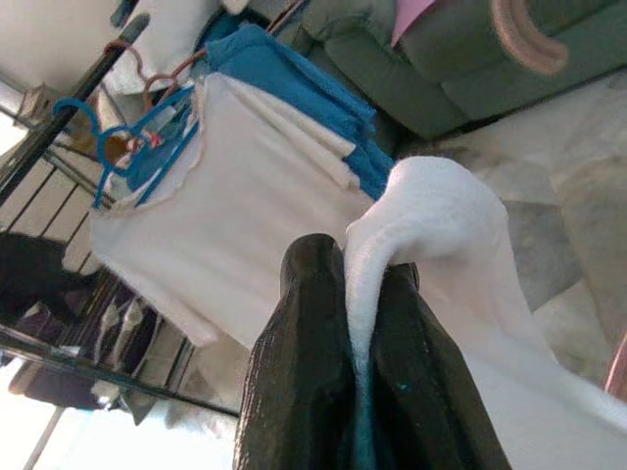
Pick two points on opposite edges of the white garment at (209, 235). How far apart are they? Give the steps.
Actual size ~ 44.7 cm
Edge pixels: (152, 305), (308, 118)
Size in pixels = sqrt((308 - 152)**2 + (305 - 118)**2) = 244 px
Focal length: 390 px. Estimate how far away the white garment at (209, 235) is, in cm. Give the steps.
Distance = focal length * actual size / size in pixels = 390 * 44.7 / 244 = 71.4 cm
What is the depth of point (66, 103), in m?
0.59
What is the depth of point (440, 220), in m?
0.08
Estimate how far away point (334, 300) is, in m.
0.07
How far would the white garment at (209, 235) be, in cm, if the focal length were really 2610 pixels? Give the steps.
Distance = focal length * actual size / size in pixels = 2610 * 44.7 / 244 = 478.1 cm
